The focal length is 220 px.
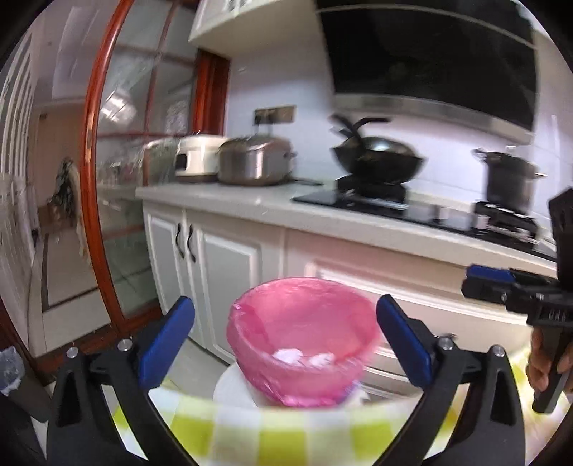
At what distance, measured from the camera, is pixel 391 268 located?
386 mm

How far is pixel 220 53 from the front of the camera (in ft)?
3.239

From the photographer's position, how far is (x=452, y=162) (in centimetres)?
68.9

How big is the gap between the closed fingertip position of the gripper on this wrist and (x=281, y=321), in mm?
331

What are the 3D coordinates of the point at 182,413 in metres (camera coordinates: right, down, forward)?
(-0.133, 0.230, 0.194)

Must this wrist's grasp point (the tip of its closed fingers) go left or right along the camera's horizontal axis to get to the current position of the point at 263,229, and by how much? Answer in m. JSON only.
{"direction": "left", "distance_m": 0.051}

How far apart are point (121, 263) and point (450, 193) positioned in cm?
162.6

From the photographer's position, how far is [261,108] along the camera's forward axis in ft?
3.517

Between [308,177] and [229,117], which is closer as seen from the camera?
[308,177]

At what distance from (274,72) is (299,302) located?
116.5cm

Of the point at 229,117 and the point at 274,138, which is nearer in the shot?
the point at 274,138

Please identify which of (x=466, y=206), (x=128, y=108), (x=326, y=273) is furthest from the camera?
(x=128, y=108)

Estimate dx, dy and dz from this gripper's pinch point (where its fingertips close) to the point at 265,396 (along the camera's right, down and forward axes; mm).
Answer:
(-29, 197, 128)

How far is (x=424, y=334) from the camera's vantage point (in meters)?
0.073

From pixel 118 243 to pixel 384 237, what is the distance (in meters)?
1.194

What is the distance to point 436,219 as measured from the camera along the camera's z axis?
40.2 centimetres

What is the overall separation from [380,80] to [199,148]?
31.94 inches

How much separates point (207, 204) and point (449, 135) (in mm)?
959

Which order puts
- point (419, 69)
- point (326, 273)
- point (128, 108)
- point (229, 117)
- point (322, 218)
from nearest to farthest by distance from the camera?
point (322, 218) < point (326, 273) < point (419, 69) < point (128, 108) < point (229, 117)

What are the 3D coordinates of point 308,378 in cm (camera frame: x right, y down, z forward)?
(2.7, 16.5, 21.8)

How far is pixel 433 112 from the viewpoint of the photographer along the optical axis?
24.64 inches

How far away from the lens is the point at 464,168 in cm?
66.4

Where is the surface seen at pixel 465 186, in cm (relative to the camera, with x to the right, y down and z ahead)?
(75.1, -20.7, 68.0)

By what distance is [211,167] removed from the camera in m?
0.929

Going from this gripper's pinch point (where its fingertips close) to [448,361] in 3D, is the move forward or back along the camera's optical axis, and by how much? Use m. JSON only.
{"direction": "back", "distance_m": 0.076}

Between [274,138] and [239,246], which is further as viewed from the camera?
[274,138]

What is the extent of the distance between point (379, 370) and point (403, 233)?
363mm
